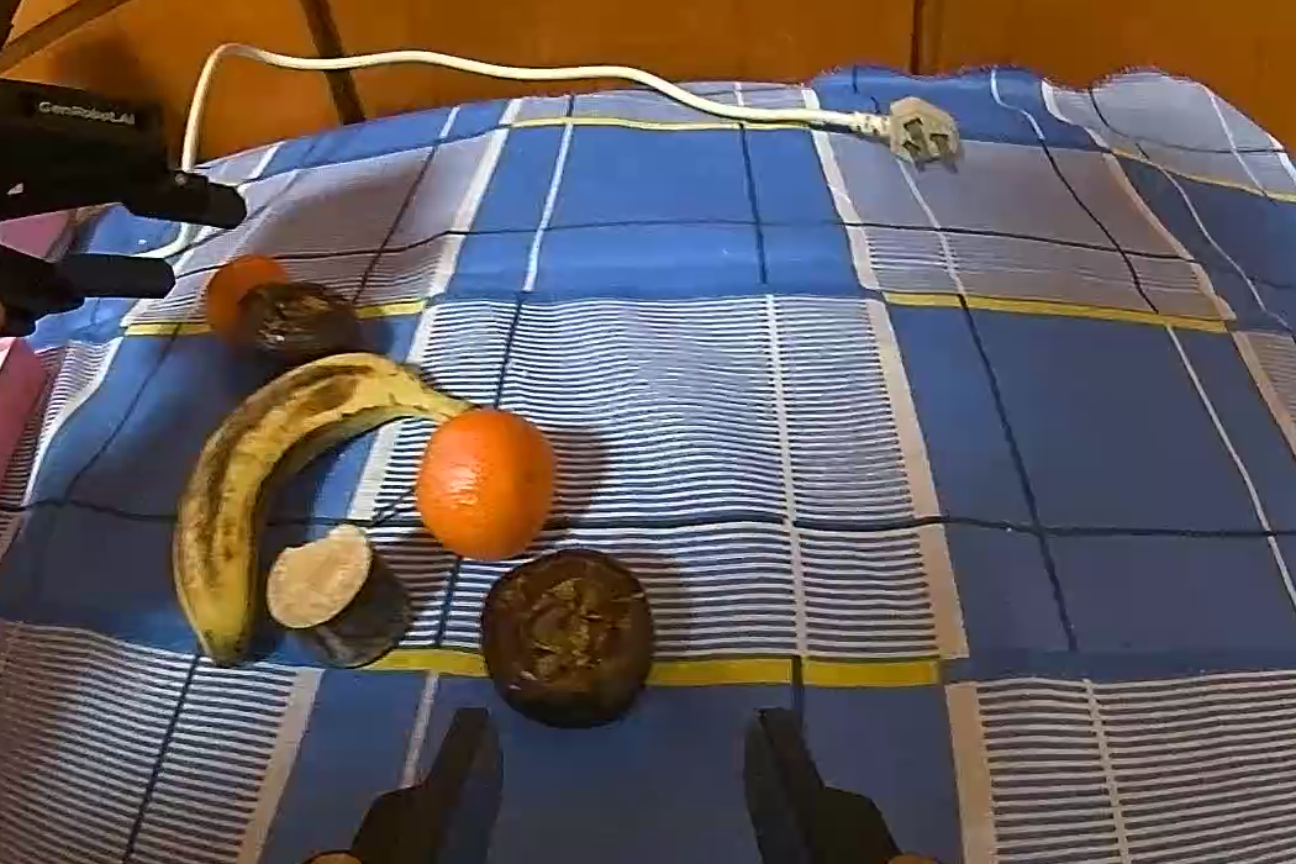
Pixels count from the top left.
is the dark brown round fruit at (565, 630) thinner than 8 cm across
Answer yes or no.
=> Yes
the dark brown round fruit at (565, 630) vs the dark wrinkled fruit at (284, 317), which is further away
=> The dark wrinkled fruit is the farther one.
Compute the norm of the vector from the dark brown round fruit at (565, 630) to the dark wrinkled fruit at (284, 317). Roughly is fine.
=> I get 17 cm.
